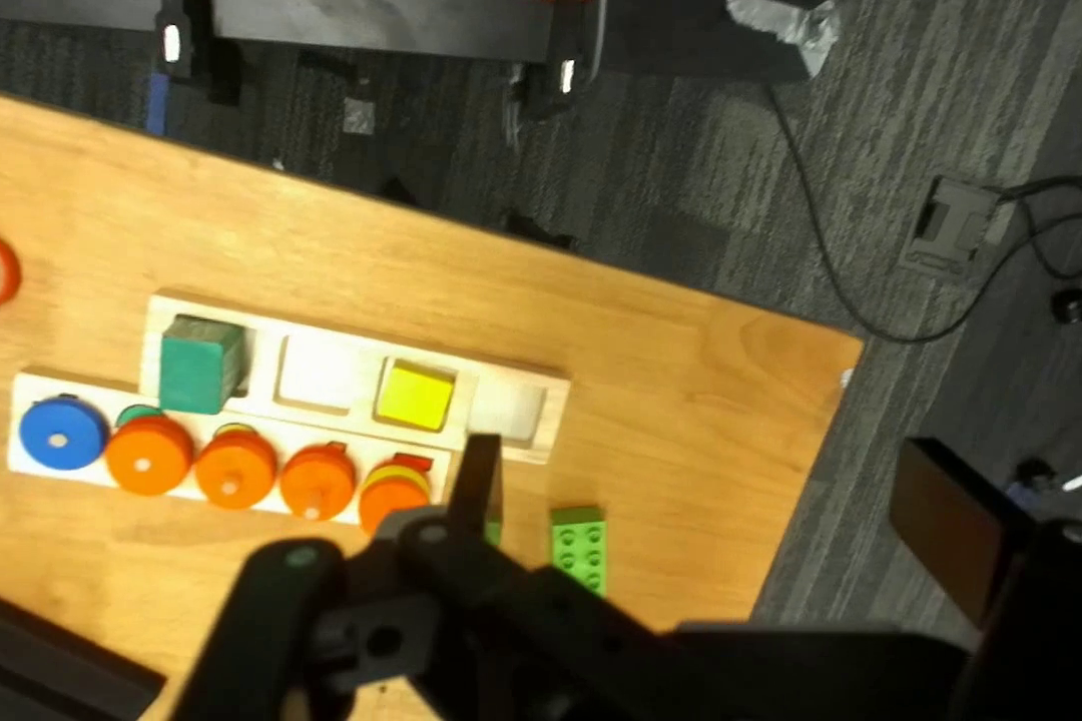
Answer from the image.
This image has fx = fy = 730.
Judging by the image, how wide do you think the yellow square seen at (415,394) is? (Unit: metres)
Approximately 0.035 m.

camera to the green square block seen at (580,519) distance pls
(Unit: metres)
I'd estimate 0.426 m.

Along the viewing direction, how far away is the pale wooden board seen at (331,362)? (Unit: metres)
0.380 m from the camera.

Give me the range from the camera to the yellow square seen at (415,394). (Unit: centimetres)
That's 38.4 cm.

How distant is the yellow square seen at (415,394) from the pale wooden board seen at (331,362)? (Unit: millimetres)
Somewhere around 46 mm.

